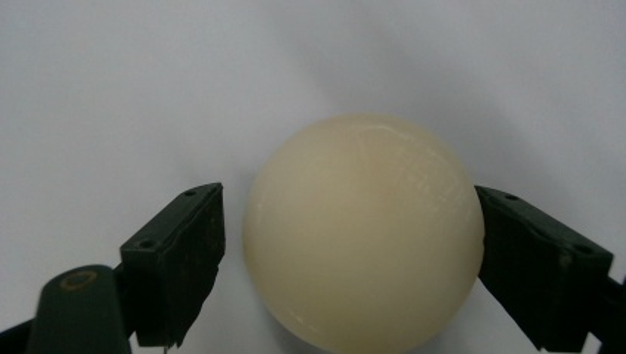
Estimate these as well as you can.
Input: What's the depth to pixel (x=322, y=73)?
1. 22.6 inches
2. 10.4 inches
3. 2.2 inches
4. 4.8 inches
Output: 4
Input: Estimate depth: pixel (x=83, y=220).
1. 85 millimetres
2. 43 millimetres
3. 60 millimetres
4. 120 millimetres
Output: 4
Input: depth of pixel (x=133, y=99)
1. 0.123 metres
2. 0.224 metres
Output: 1
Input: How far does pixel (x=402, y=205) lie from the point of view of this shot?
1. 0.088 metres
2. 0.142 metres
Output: 1
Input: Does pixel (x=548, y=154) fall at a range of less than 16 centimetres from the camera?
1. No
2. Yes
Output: 2
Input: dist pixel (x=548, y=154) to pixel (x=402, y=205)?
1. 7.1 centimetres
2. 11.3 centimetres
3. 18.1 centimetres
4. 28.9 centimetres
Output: 1
